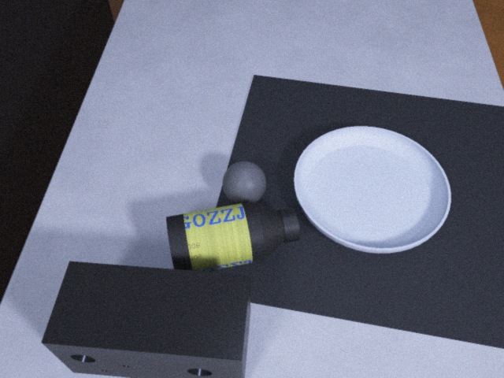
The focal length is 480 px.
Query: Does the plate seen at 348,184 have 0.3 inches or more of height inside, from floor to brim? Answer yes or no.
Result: yes
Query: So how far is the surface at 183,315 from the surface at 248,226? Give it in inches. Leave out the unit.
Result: 3.8
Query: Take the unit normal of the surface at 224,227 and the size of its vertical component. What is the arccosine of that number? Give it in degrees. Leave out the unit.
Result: 13
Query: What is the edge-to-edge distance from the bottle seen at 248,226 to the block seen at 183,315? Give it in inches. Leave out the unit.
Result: 0.7
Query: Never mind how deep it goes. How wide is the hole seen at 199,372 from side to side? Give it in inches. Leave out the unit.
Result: 0.7
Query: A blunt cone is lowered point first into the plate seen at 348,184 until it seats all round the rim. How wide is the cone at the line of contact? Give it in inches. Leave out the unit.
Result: 5.8
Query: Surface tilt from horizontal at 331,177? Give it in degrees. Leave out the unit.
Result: 0
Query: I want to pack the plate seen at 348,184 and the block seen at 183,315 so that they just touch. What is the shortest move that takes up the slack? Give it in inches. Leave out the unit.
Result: 3.7
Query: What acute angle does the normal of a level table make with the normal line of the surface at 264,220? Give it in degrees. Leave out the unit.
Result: 33
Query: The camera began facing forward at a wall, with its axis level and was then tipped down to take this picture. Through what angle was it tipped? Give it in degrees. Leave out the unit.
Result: 54
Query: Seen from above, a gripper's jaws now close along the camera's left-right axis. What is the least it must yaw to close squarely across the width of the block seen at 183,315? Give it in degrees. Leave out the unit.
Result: 85
